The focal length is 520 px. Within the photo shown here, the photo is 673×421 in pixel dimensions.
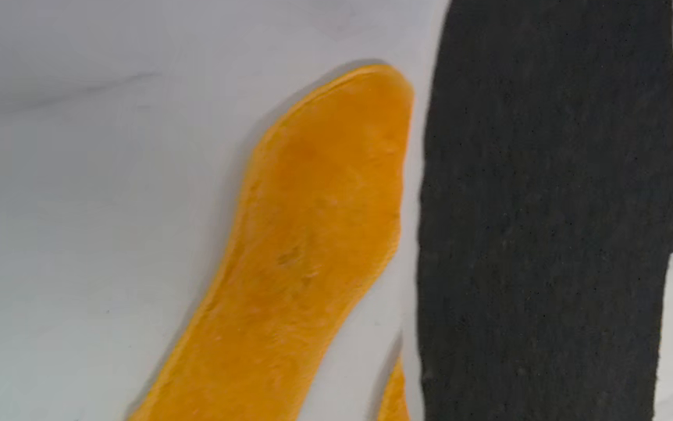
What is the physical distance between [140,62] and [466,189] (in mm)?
198

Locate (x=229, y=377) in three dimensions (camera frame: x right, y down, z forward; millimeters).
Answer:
(-44, 69, 236)

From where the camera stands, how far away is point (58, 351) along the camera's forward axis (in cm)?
22.2

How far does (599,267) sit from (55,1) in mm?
228

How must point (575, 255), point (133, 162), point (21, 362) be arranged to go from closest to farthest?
point (575, 255) < point (21, 362) < point (133, 162)

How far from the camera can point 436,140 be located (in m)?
0.088

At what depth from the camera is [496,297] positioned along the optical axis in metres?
0.093

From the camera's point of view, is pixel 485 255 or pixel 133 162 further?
pixel 133 162

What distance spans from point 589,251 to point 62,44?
217mm

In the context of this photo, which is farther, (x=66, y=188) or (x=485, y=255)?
(x=66, y=188)

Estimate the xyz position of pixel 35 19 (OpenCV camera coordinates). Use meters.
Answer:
(-0.108, -0.064, 0.244)

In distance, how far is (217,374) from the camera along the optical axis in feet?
0.770

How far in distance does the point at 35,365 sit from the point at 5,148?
75 mm

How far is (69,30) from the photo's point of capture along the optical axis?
24.7 centimetres

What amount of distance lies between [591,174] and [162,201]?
184mm

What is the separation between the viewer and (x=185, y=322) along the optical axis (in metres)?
0.240

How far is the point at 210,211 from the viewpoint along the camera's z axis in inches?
9.95

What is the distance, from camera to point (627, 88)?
11.9cm

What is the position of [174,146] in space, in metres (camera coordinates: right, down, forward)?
(-0.065, -0.023, 0.253)

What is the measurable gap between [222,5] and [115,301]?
132 mm

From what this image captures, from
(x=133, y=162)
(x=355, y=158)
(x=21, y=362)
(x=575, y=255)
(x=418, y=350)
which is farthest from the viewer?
(x=355, y=158)

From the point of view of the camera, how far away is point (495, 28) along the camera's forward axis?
96mm

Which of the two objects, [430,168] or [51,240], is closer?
[430,168]
